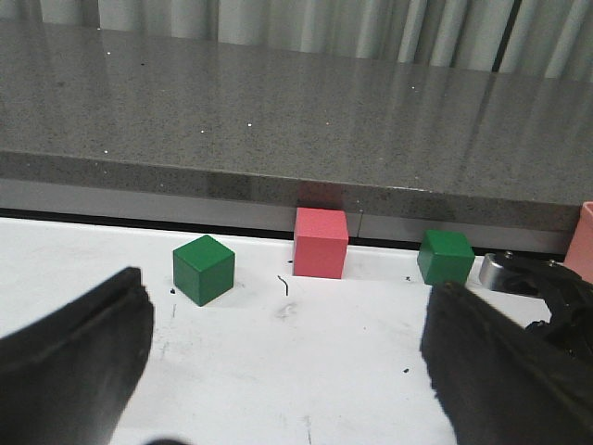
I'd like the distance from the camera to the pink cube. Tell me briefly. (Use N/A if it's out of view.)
Looks like 0.513 m.
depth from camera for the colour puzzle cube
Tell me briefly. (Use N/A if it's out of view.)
N/A
